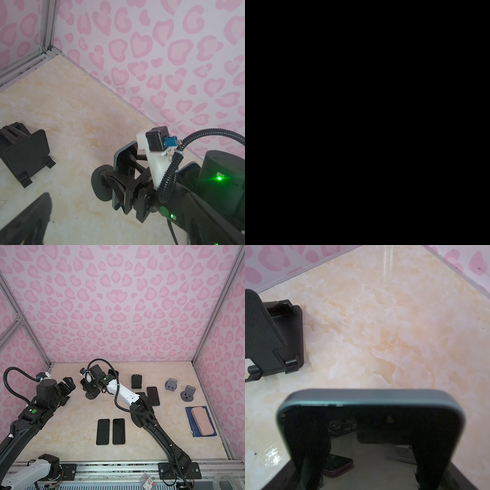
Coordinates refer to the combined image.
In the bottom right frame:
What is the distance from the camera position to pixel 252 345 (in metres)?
0.168

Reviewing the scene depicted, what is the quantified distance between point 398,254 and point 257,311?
29.3 centimetres

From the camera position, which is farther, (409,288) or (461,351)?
(409,288)

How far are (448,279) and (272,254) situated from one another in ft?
1.264

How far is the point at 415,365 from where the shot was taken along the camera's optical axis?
202 mm

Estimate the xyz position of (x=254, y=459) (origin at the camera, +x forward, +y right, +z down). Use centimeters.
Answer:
(17.0, -13.9, 10.7)

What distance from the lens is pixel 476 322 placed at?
222 mm

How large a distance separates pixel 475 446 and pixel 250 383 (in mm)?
314

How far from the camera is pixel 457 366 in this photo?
0.647ft

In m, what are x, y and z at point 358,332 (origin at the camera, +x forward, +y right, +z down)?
(0.229, -0.014, -0.055)

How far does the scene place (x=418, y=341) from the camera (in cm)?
21.6

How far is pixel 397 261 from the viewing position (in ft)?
0.945

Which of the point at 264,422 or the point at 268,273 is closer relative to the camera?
the point at 264,422

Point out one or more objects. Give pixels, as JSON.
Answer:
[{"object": "phone", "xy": [370, 401]}]

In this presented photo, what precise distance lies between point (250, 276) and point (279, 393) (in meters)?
0.306

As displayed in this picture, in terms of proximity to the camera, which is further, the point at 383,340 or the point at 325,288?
the point at 325,288

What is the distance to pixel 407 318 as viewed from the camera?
233 mm

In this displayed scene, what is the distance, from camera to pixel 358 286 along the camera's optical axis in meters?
0.268
